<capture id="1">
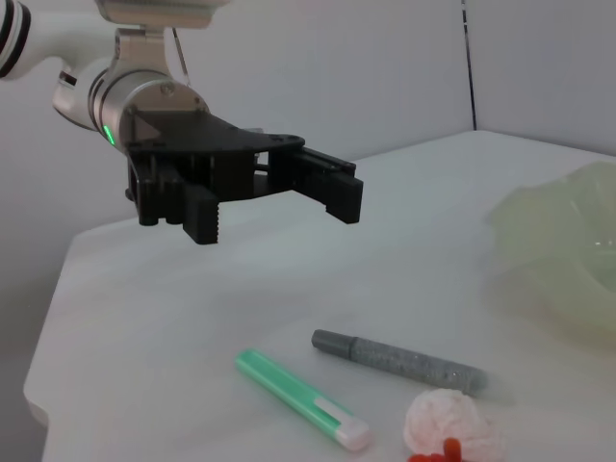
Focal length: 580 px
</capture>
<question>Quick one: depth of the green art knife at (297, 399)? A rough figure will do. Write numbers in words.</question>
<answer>Thirty-two centimetres.</answer>
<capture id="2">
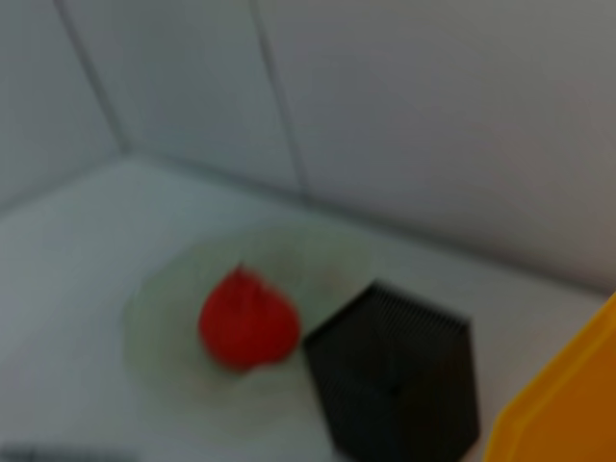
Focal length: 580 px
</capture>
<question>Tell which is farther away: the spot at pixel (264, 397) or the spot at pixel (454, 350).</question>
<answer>The spot at pixel (264, 397).</answer>
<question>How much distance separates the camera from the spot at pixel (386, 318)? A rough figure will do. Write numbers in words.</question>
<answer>Thirty-eight centimetres.</answer>
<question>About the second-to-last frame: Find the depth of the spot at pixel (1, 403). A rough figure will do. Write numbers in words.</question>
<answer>Eighty-two centimetres.</answer>
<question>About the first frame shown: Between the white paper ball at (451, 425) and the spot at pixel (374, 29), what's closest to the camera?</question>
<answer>The white paper ball at (451, 425).</answer>
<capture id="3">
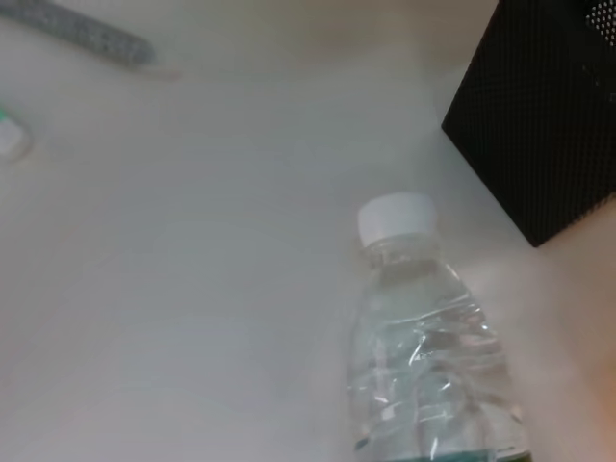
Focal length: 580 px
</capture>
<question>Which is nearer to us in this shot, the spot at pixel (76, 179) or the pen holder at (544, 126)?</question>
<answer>The pen holder at (544, 126).</answer>
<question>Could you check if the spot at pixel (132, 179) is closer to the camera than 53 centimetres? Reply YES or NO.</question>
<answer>YES.</answer>
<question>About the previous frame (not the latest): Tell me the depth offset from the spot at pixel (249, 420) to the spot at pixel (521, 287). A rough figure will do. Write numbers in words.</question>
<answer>Seven centimetres.</answer>
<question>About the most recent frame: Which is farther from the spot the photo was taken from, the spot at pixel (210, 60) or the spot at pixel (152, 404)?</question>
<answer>The spot at pixel (210, 60).</answer>
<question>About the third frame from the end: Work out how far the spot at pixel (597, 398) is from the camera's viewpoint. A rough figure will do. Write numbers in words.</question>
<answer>Twenty-nine centimetres.</answer>
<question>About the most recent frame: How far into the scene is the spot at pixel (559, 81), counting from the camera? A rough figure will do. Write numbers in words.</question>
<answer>Nineteen centimetres.</answer>
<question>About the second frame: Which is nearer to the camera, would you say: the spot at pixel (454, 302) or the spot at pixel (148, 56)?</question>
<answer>The spot at pixel (454, 302).</answer>
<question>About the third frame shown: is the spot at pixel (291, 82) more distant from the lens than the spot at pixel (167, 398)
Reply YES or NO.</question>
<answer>YES.</answer>
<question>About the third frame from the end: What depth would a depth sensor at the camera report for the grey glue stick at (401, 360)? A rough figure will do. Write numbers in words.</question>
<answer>Thirty-three centimetres.</answer>
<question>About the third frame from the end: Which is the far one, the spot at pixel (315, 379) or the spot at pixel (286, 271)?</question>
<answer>The spot at pixel (286, 271).</answer>
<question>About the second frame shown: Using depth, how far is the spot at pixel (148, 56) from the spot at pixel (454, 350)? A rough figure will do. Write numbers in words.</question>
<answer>Sixty centimetres.</answer>
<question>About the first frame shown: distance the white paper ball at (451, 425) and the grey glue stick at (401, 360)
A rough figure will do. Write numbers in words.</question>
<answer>Six centimetres.</answer>
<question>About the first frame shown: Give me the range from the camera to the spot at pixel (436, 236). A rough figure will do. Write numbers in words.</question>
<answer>Fifty-three centimetres.</answer>
